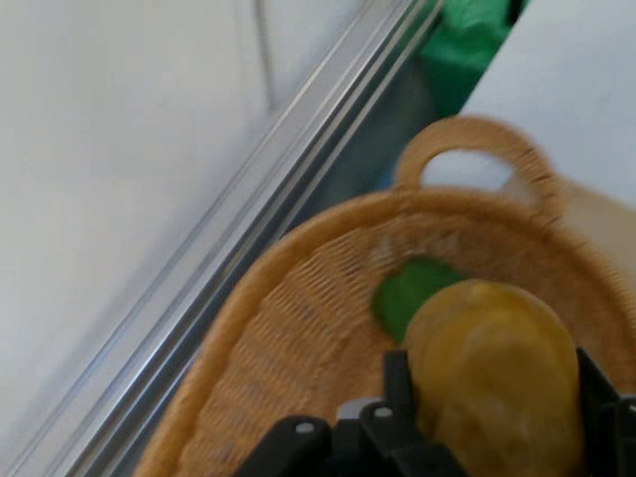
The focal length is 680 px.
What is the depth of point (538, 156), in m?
0.456
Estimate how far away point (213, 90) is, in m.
0.535
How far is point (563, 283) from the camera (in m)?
0.439
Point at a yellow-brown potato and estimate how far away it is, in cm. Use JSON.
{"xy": [491, 354], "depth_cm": 15.5}
